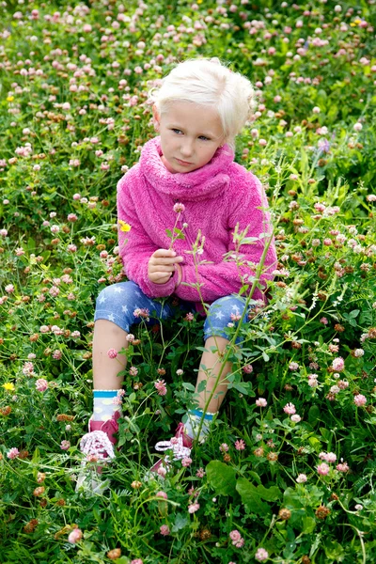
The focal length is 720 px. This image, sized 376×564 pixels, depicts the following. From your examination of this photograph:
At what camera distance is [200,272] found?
106 inches

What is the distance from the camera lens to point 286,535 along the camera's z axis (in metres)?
2.13

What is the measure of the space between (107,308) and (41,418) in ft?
1.53

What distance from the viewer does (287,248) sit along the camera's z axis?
270 cm

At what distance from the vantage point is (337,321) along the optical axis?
290 centimetres

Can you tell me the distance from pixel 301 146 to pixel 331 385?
1636 mm

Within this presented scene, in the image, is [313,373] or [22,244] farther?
[22,244]

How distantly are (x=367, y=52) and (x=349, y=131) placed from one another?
1096mm

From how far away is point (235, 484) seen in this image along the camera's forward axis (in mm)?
2301

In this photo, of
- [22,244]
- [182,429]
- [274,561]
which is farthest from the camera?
[22,244]

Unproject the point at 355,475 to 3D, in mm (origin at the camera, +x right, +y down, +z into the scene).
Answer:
(567, 653, 2420)

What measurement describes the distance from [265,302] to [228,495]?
2.72 ft

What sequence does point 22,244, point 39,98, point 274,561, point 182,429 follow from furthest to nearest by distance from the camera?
point 39,98 → point 22,244 → point 182,429 → point 274,561

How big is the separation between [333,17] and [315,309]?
311cm

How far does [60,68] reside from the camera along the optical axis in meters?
4.46

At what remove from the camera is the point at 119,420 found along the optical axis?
8.04 ft

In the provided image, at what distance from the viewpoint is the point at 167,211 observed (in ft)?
9.21

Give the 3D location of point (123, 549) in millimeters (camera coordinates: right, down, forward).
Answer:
(-199, 826, 2211)

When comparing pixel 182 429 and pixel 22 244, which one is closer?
pixel 182 429

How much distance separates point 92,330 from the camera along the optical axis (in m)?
2.95

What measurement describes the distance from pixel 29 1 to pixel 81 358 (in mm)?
3643

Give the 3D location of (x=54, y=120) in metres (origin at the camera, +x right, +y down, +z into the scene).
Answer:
(-0.73, -0.88, 3.91)
